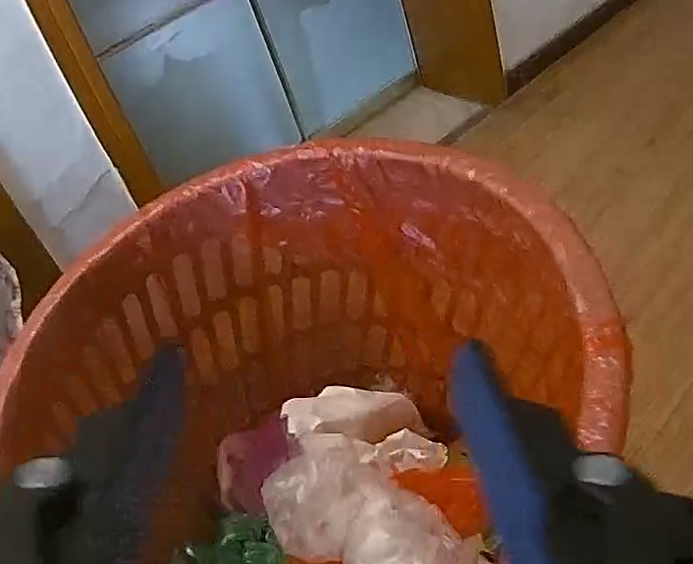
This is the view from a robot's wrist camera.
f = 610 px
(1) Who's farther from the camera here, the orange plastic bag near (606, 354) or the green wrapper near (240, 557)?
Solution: green wrapper
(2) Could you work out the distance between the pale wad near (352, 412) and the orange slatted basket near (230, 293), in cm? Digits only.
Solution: 10.6
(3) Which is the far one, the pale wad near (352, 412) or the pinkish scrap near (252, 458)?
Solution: pinkish scrap
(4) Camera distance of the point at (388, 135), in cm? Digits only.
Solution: 168.3
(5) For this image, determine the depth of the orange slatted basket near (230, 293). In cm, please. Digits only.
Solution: 36.5
